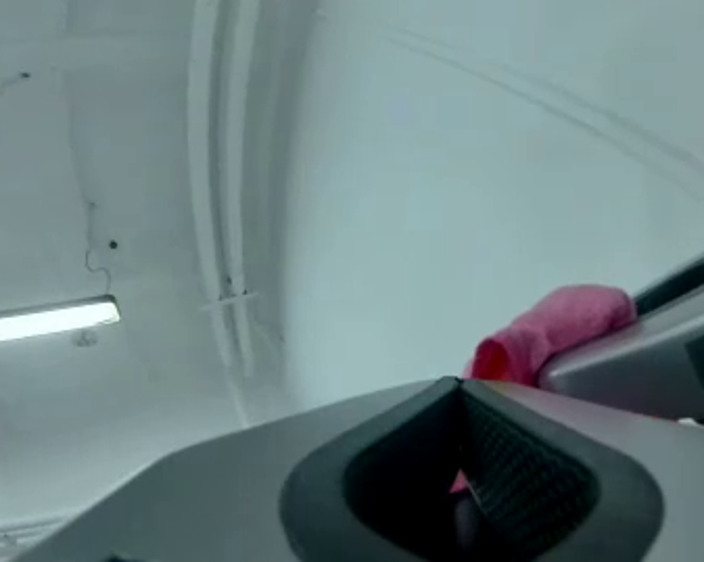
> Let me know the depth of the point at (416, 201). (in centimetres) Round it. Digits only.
82
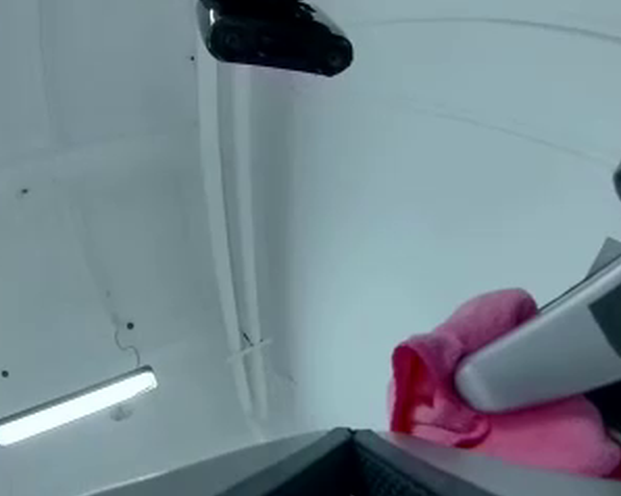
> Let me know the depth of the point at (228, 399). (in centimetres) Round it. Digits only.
285
